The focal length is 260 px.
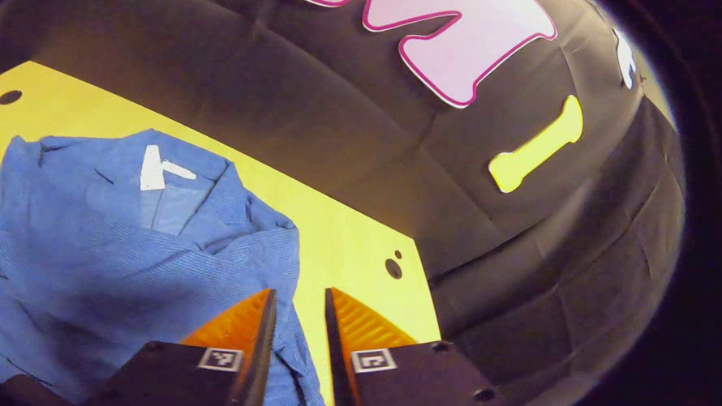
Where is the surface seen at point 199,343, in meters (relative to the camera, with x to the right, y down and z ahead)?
(-0.062, 0.068, 0.076)

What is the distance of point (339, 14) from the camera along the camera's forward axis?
24.8 centimetres

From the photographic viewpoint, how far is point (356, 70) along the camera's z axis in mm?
318

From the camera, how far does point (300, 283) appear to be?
354 millimetres

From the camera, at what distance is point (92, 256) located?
14.8 cm

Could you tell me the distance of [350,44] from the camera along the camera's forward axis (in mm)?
284

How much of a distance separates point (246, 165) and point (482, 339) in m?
0.783

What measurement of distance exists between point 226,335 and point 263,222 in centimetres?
29.6

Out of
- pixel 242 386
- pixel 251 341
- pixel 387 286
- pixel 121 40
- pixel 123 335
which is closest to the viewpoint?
pixel 242 386

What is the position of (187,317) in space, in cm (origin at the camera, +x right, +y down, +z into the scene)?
(-16.4, 13.4, 19.2)

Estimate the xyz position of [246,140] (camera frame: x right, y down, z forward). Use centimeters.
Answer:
(-19.6, -12.6, 40.7)

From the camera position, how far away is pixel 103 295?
13.7 centimetres

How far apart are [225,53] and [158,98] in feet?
0.541

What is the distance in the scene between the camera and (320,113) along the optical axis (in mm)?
373

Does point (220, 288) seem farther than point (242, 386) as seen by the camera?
Yes

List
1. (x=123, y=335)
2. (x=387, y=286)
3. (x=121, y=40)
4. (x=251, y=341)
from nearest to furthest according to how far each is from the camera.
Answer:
1. (x=251, y=341)
2. (x=123, y=335)
3. (x=121, y=40)
4. (x=387, y=286)

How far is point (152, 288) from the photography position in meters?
0.181

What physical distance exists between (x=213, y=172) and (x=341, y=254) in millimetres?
284

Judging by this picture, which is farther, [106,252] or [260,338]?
[106,252]

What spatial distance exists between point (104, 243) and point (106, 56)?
14.38 inches

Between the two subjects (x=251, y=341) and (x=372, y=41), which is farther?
(x=372, y=41)

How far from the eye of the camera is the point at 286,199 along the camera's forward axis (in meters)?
0.458

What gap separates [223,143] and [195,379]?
0.449 meters
